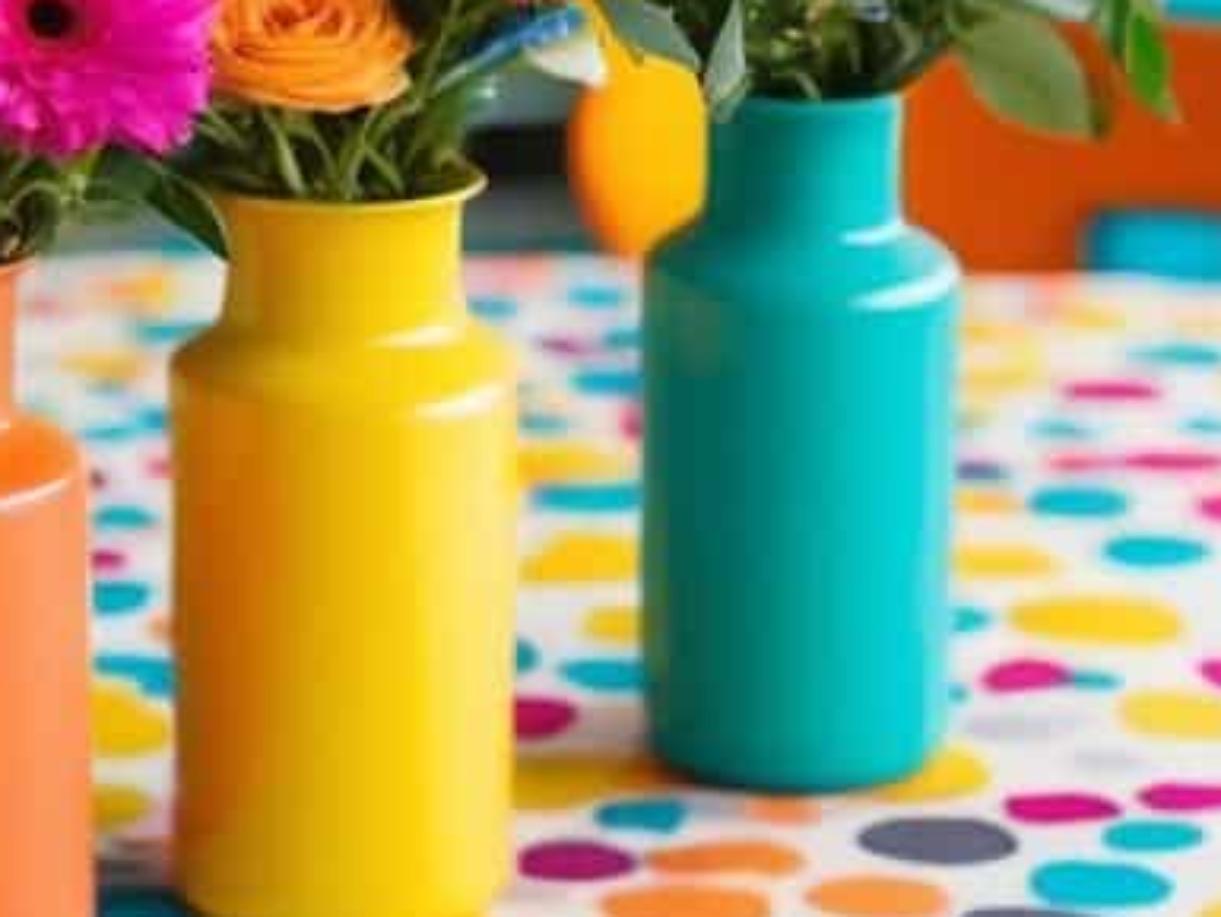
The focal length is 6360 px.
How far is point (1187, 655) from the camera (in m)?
1.959
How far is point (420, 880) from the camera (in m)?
1.736
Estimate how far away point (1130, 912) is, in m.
1.754
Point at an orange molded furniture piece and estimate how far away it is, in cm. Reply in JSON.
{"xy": [1209, 172], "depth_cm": 252.1}
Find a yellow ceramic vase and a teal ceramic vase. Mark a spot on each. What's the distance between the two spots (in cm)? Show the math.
Yellow ceramic vase: at (344, 582), depth ≈ 172.0 cm
Teal ceramic vase: at (797, 461), depth ≈ 183.2 cm
Offset in the image plane ≈ 13.3 cm
Depth offset = 183.2 − 172.0 = 11.2 cm
Straight-line distance = √(offset in the image plane² + depth offset²) = √(13.3² + 11.2²) = 17.4 cm
